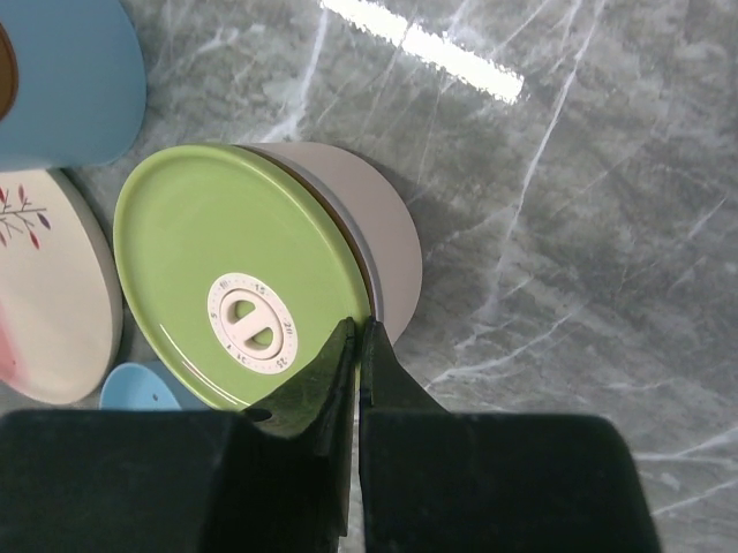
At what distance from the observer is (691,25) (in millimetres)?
152

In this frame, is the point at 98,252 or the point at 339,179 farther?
the point at 98,252

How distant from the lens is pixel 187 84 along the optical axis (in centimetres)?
23.6

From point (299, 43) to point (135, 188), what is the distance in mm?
101

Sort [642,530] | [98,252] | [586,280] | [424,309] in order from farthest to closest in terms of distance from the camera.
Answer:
1. [98,252]
2. [424,309]
3. [586,280]
4. [642,530]

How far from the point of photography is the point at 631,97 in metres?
0.164

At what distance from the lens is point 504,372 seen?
0.215m

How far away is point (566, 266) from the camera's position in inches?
7.49

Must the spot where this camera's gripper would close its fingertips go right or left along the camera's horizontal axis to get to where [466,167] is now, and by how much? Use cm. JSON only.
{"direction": "right", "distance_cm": 4.3}

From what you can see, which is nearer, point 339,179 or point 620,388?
point 339,179

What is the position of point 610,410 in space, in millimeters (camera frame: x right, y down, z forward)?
(104, 61, 201)

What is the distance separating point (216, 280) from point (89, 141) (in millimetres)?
134

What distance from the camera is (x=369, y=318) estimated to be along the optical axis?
0.468 ft

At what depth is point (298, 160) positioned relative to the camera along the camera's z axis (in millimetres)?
156

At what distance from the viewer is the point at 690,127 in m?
0.160

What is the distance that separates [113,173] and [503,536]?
309 mm

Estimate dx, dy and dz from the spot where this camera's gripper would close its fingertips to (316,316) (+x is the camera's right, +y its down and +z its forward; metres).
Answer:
(-0.015, -0.004, 0.004)

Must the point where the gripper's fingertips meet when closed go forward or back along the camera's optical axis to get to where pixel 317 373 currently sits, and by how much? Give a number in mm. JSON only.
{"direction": "back", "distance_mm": 52}

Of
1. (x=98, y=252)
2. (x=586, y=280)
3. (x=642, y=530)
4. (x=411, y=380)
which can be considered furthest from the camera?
(x=98, y=252)

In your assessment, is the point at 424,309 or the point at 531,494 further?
the point at 424,309

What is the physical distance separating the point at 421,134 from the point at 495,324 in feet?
0.302

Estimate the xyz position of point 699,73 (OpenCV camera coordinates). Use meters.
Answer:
(0.111, -0.069, 0.155)

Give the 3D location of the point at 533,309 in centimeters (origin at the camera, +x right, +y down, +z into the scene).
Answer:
(6.9, 1.6, 20.1)

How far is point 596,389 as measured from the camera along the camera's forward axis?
0.660 ft

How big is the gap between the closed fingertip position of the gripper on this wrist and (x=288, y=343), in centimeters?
3.2

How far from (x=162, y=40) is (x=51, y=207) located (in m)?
0.142
